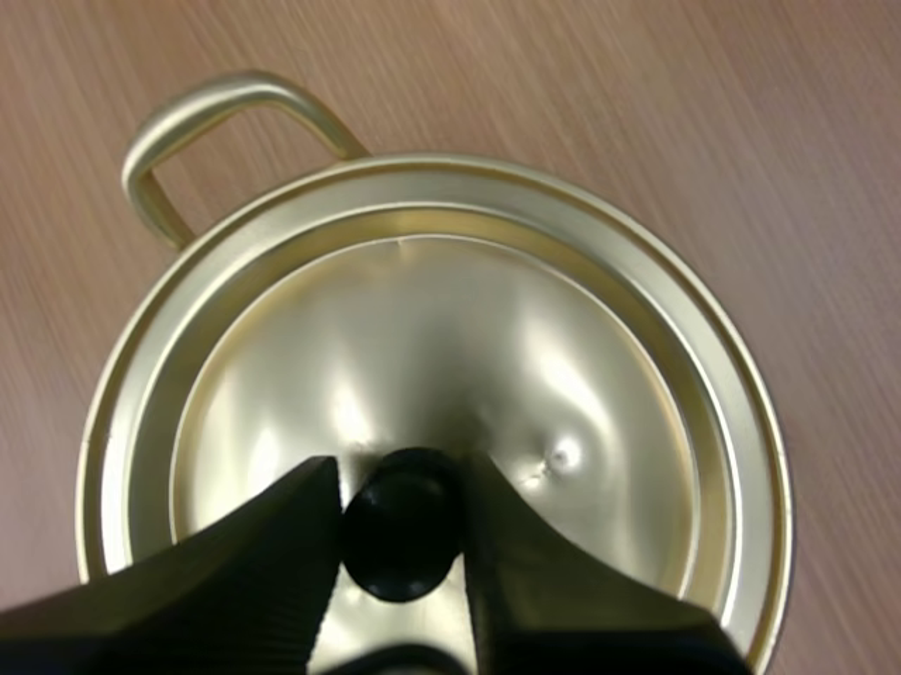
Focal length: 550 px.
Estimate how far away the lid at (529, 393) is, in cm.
13.8
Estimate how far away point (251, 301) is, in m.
0.147
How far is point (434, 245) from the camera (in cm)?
14.7
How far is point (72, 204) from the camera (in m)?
0.222
